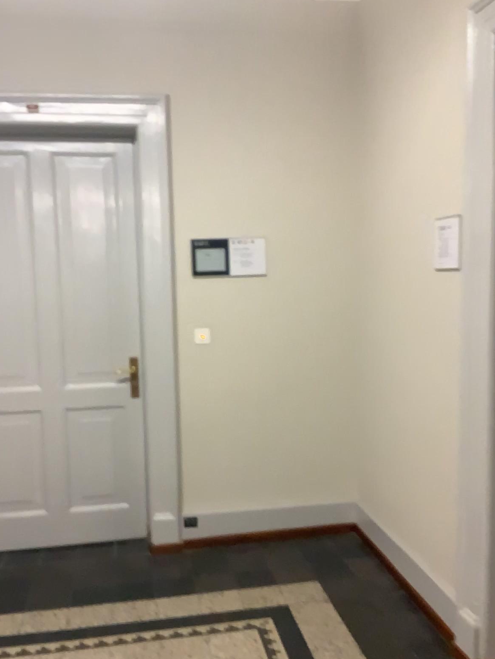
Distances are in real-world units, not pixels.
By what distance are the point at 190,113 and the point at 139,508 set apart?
88.4 inches

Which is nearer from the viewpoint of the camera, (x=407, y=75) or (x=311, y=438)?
(x=407, y=75)

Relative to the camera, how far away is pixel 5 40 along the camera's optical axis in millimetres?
3512

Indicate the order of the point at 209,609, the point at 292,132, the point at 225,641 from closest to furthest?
1. the point at 225,641
2. the point at 209,609
3. the point at 292,132

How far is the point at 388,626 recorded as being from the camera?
9.67ft

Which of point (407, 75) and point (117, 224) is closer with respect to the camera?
point (407, 75)

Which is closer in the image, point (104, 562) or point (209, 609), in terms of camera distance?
point (209, 609)

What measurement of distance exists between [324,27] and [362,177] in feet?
2.75

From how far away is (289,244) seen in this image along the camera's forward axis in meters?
3.86

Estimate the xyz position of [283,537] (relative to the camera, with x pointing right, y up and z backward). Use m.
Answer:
(0.20, -1.19, -3.92)

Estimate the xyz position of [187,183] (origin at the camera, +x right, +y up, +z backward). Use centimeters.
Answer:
(-33, 79, -372)

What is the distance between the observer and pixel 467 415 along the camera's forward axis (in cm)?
269

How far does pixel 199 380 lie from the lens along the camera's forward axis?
12.6 ft

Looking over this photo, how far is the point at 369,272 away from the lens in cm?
380

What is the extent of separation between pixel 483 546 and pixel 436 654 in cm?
52

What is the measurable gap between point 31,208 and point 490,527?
9.17 feet

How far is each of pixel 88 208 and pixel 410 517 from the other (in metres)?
2.36

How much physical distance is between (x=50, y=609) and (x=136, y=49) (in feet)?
9.27

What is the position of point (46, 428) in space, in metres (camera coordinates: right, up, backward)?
(-1.14, -0.56, -3.88)

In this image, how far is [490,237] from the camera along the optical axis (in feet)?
8.18

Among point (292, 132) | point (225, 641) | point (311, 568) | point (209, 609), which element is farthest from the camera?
point (292, 132)

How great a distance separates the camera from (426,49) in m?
2.99

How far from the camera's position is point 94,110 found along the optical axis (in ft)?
11.7
